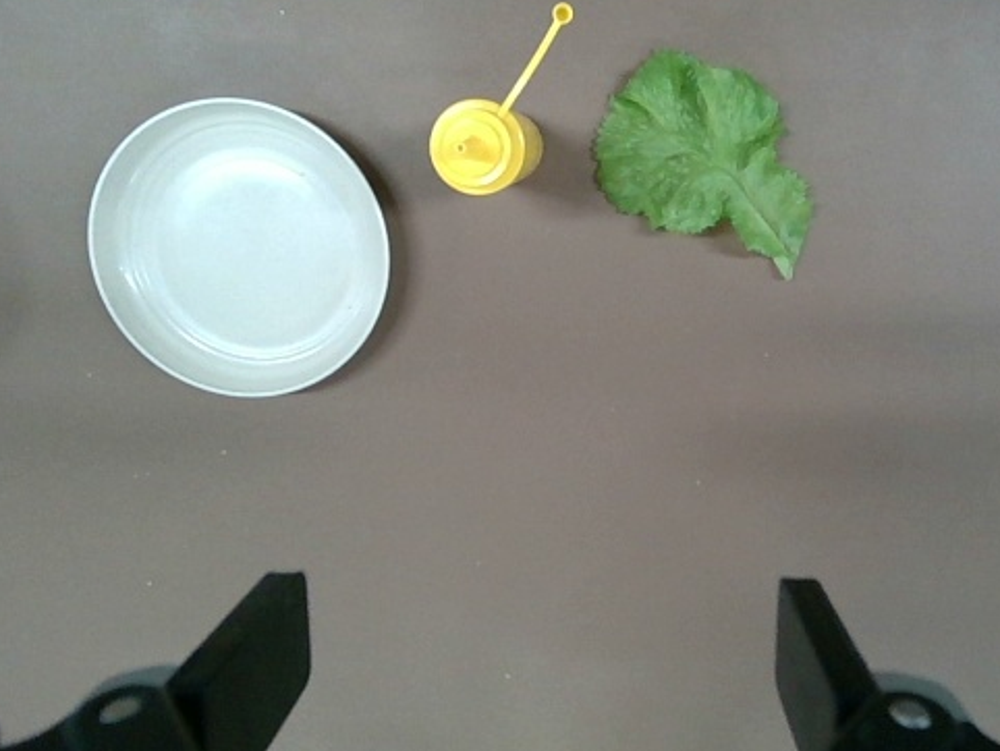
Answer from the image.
If a hook dragged the lettuce leaf horizontally until it lined up with the picture's centre, would it move left or right?
left
Drawing a vertical line through the lettuce leaf, how many of the yellow squeeze bottle seen at (484, 144) and the lettuce leaf lie strictly to its left in the picture: one or none?
one
